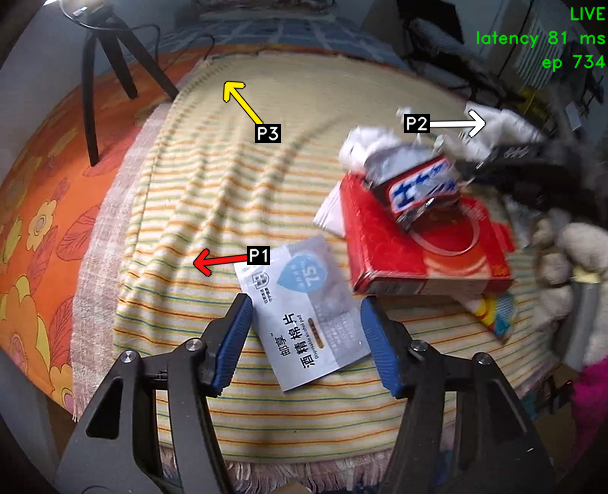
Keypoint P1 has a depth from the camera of 128 mm.
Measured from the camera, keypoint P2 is 173 mm away.
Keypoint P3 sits 234 mm from the camera.
